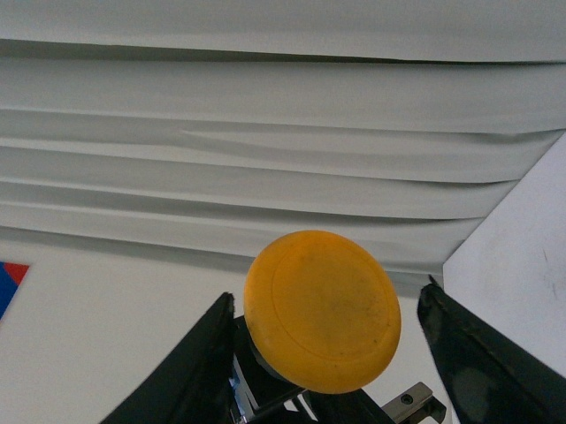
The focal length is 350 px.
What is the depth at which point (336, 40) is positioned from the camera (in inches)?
13.82

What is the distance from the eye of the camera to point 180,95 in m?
0.43

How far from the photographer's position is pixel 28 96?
17.68 inches

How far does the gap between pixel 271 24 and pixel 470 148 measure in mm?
325

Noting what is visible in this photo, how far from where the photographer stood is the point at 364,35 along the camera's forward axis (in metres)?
0.35

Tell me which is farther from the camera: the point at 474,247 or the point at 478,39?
the point at 474,247

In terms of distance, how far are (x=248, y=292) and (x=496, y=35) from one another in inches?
15.15

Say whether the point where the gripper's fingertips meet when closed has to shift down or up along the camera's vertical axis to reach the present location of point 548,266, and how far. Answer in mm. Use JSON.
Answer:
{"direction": "down", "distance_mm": 46}

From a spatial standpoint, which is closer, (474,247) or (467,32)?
(467,32)

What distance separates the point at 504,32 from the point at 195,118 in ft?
1.14

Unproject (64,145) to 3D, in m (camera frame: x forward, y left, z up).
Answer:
(0.549, 0.345, 0.112)

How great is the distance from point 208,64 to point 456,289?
0.68 metres

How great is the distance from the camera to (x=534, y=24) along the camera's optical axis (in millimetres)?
326

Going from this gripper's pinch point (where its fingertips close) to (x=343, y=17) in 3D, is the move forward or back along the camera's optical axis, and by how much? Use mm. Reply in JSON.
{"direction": "forward", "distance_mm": 234}

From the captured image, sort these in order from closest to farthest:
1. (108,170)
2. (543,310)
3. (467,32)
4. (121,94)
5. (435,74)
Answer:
1. (467,32)
2. (435,74)
3. (121,94)
4. (543,310)
5. (108,170)

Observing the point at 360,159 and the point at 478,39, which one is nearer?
the point at 478,39

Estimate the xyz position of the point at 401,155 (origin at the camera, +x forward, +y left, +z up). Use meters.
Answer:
(0.508, -0.171, 0.087)

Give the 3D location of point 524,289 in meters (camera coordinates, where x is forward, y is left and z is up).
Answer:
(0.526, -0.364, -0.110)

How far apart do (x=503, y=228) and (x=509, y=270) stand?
0.07 m

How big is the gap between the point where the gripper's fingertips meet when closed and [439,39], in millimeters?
345

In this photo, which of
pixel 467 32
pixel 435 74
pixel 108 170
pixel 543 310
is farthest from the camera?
pixel 108 170

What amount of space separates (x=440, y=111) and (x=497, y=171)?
187 millimetres

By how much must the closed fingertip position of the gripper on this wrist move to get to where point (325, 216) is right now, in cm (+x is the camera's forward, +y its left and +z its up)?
(58.4, -7.2, 2.1)

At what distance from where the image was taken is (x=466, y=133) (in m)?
0.46

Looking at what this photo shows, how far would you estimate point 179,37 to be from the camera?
359 mm

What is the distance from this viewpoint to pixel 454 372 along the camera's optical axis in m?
0.08

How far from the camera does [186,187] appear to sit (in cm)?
62.8
